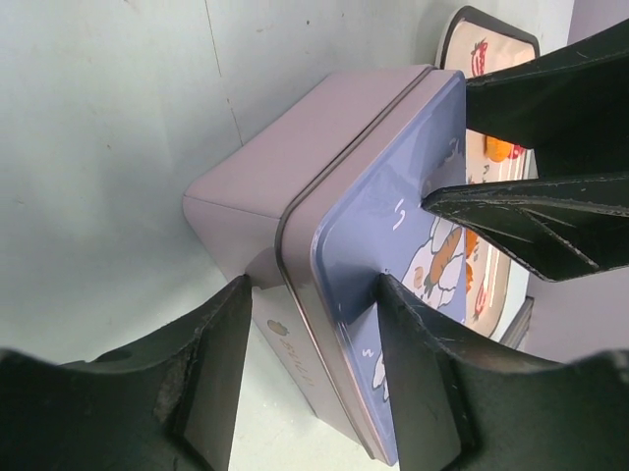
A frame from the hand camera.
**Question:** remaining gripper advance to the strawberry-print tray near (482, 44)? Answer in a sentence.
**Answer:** The approach-axis offset between the TCP and the strawberry-print tray near (482, 44) is 24.3 centimetres.

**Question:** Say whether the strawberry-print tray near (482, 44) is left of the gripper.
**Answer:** nope

